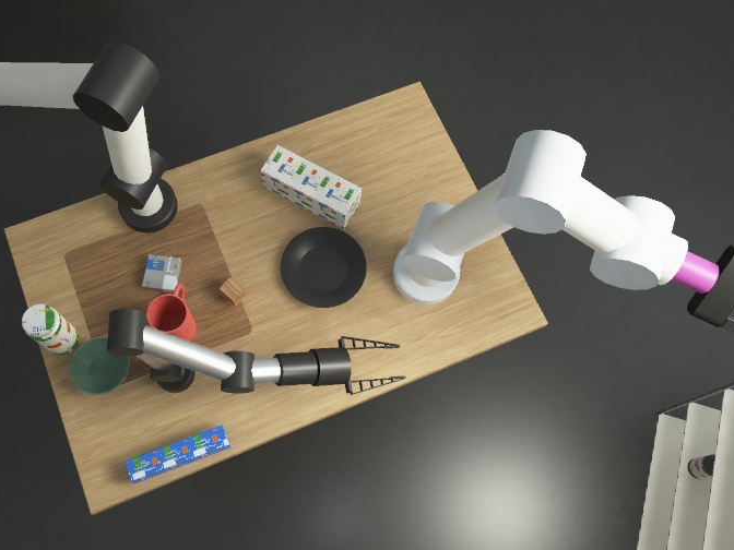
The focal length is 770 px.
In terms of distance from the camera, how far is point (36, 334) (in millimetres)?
1372

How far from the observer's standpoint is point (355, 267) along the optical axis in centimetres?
160.4

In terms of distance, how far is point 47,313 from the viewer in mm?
1386

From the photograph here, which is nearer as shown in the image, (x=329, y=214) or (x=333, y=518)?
(x=329, y=214)

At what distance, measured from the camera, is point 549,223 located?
1118mm

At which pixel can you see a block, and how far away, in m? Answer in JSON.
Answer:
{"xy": [233, 291], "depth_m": 1.539}

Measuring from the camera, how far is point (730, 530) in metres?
1.964

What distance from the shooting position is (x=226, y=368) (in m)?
1.287

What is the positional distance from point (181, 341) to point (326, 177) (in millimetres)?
517

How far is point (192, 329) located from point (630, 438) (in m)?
1.544

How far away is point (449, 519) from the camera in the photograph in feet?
7.611

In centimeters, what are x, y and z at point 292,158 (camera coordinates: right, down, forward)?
(-15.7, -24.4, 160.7)

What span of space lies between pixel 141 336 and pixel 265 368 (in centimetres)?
23.0

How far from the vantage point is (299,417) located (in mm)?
1504

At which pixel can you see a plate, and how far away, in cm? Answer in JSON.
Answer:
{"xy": [323, 267], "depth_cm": 160.7}

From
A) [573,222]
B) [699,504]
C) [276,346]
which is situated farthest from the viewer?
[699,504]

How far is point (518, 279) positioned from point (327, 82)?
4.743ft

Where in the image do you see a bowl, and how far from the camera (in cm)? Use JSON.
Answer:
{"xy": [97, 368], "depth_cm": 150.3}

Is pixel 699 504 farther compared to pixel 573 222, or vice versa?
pixel 699 504

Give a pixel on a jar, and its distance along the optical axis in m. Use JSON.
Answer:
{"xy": [49, 329], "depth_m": 1.377}

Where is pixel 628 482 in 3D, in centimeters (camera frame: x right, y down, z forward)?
(79.9, 63.7, 239.5)
